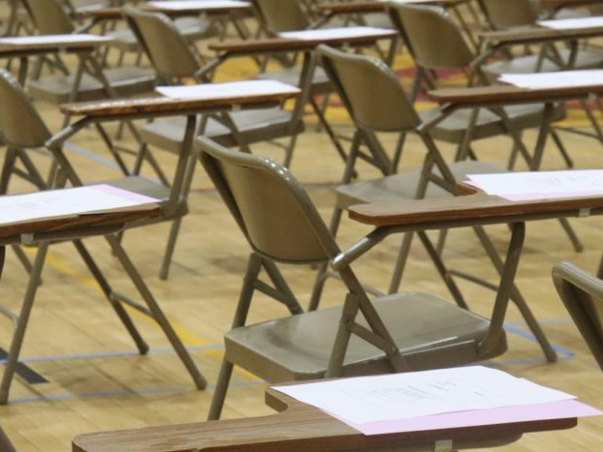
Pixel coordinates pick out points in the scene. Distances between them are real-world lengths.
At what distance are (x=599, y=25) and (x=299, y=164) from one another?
2011mm

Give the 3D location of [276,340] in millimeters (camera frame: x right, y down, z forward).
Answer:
(-60, 271, 3725)

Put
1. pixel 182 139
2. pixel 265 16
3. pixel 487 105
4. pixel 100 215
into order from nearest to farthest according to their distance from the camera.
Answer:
1. pixel 100 215
2. pixel 487 105
3. pixel 182 139
4. pixel 265 16

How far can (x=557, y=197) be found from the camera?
3508mm

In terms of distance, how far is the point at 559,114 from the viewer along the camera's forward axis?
6307 millimetres

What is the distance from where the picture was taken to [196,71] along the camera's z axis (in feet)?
21.3

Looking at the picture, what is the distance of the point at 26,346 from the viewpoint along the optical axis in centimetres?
532

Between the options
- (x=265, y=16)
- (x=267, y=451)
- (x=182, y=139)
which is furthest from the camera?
(x=265, y=16)

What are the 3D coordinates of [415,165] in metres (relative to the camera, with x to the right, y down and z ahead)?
(0.57, -0.31, 7.89)

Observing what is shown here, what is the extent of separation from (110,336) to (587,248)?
6.85 feet

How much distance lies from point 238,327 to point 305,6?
614cm

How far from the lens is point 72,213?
3.52 metres

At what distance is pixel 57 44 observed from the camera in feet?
20.5

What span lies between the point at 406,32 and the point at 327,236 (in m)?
3.43

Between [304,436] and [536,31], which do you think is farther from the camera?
[536,31]

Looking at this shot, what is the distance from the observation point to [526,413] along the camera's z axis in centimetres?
227

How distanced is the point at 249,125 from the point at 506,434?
4.12m

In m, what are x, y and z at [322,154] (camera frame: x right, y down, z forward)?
(0.11, -0.37, 8.22)

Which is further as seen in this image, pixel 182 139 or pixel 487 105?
pixel 182 139

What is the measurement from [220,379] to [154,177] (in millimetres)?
4180

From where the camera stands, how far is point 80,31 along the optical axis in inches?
278

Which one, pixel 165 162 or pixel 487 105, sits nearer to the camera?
pixel 487 105

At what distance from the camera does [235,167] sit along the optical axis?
3.61 meters
